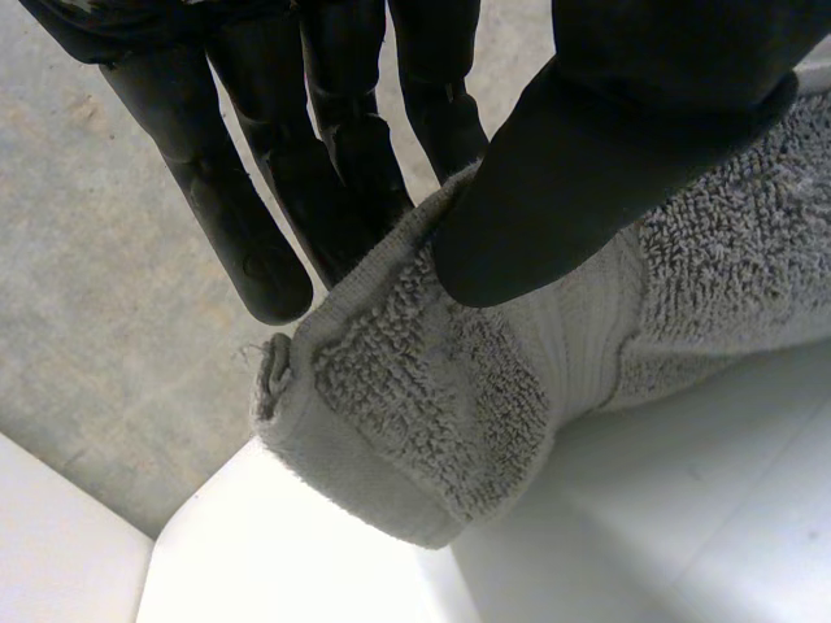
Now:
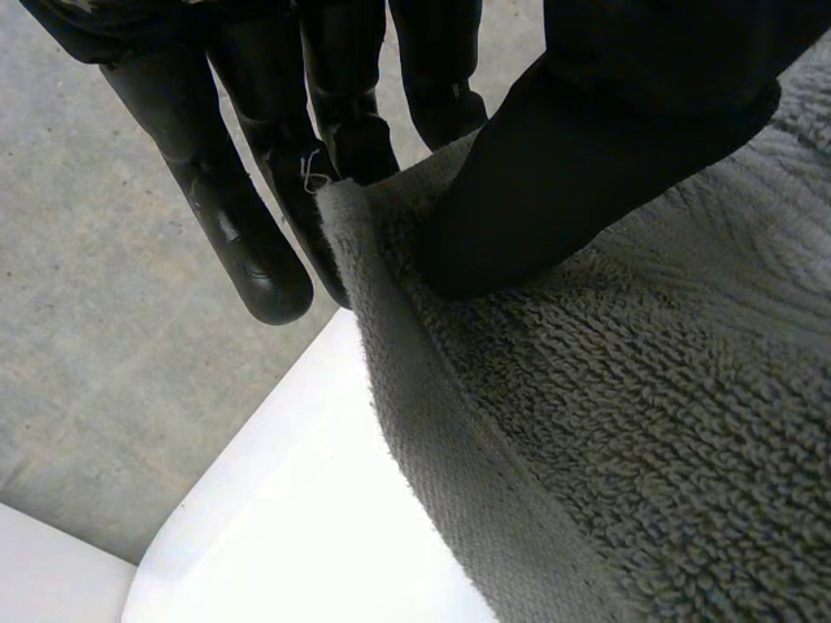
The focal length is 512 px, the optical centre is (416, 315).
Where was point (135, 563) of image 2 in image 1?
[154, 539]
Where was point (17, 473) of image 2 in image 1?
[76, 457]
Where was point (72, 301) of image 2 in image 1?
[141, 334]
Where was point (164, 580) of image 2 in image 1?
[188, 545]
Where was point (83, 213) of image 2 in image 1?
[161, 273]
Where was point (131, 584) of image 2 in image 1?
[150, 555]
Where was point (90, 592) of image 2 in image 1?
[126, 551]
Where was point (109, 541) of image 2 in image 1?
[135, 519]
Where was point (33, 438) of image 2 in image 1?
[94, 432]
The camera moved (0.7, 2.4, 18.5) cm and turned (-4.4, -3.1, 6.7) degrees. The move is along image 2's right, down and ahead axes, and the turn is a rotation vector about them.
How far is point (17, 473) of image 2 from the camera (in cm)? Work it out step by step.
Same point in image 1: (76, 457)
Lens distortion: small
Without the rotation = (76, 457) rotated by (4.4, 3.1, -6.7) degrees = (136, 447)
Shift in x = 136 - 17 = 119 px
Pixels from centre = 136 - 416 = -280 px
Depth = (focal length * move right - pixels from centre * move ahead) / shift = (512 * 0.7 - (-280) * 18.5) / 119 = (358.4 - (-5180)) / 119 = 5538.4 / 119 = 46.5 cm
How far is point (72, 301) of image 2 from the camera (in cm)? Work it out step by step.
Same point in image 1: (141, 334)
Lens distortion: small
Without the rotation = (141, 334) rotated by (4.4, 3.1, -6.7) degrees = (178, 324)
Shift in x = 178 - 72 = 106 px
Pixels from centre = 178 - 416 = -238 px
Depth = (focal length * move right - pixels from centre * move ahead) / shift = (512 * 0.7 - (-238) * 18.5) / 106 = (358.4 - (-4403)) / 106 = 4761.4 / 106 = 44.9 cm
